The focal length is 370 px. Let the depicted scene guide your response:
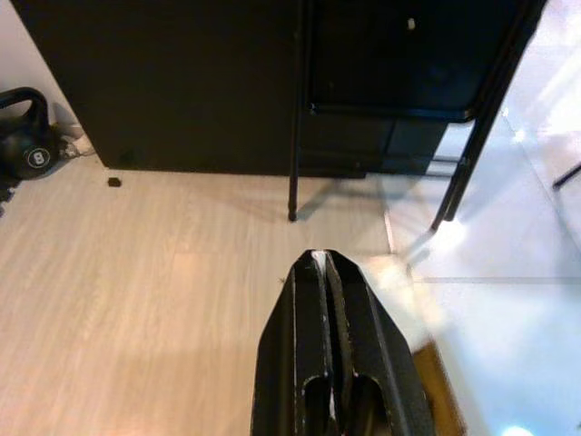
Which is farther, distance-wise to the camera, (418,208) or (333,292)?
(418,208)

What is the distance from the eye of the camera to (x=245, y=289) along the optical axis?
2.827 feet

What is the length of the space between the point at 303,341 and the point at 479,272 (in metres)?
0.961

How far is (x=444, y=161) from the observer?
2.709 feet

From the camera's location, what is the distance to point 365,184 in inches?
41.46

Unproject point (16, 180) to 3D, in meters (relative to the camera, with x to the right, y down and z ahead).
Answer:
(-0.763, -0.094, 1.023)

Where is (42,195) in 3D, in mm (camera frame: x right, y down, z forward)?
(-680, -50, 1004)

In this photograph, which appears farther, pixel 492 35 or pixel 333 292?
pixel 492 35

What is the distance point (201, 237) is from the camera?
0.941 m

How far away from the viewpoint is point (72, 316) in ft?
2.681

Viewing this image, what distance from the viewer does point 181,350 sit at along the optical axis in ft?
2.560

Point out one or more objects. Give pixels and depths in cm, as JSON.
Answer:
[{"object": "black kettlebell", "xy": [28, 136], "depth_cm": 93.6}]

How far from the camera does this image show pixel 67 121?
1.017 m

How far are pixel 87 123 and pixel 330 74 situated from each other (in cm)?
60.9

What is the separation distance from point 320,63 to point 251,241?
1.498 ft

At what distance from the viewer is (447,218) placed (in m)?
0.915

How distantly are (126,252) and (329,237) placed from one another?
50.7 centimetres
